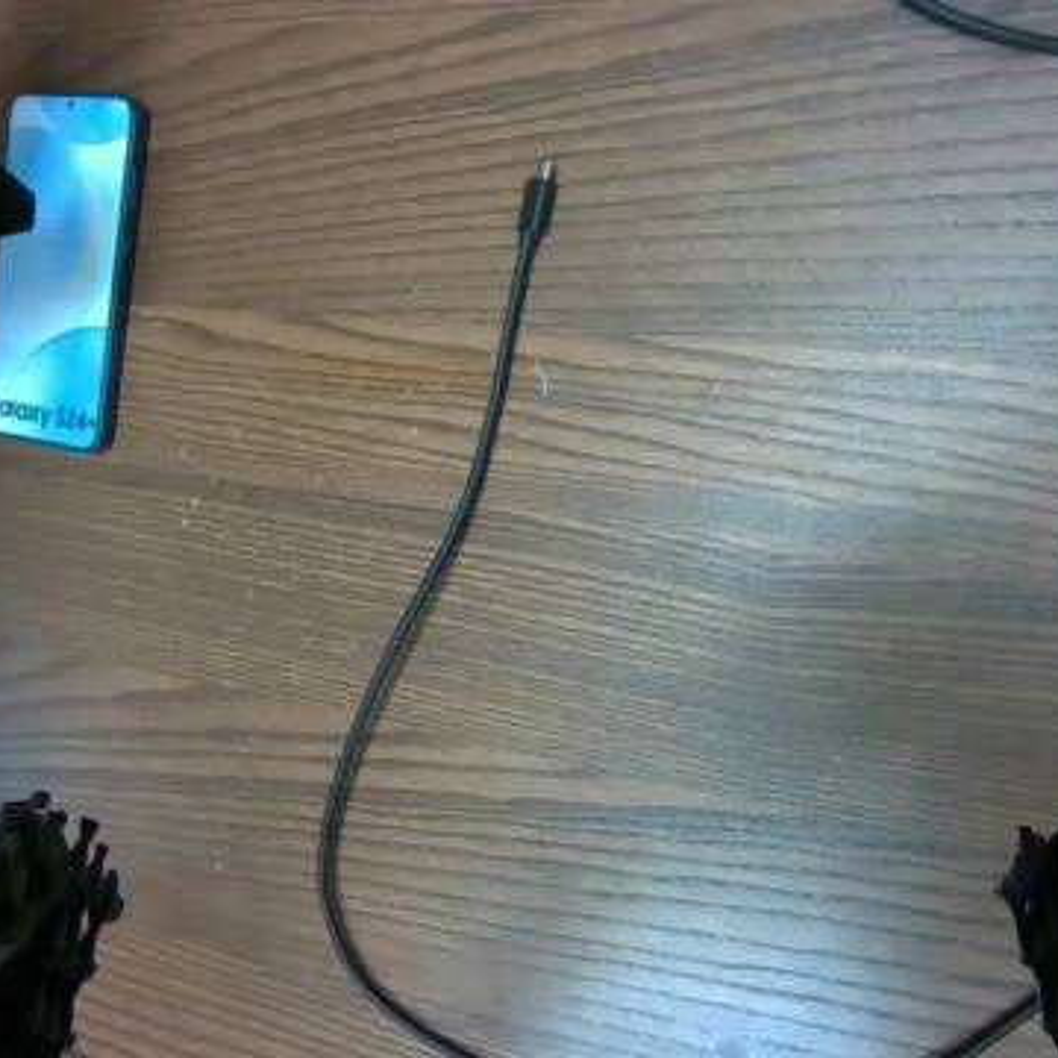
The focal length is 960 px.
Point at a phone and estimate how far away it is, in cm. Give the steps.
Pixel: (74, 133)
Opposite edges: (46, 441), (81, 96)
Apparent span = √((81 − 46)² + (441 − 96)²) = 347 px
Actual span ≈ 15.4 cm
Distance from the camera = focal length × actual span / apparent span = 960 × 15.4 / 347 = 42.6 cm
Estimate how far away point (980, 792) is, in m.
0.32
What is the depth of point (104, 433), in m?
0.43
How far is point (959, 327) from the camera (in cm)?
31.3
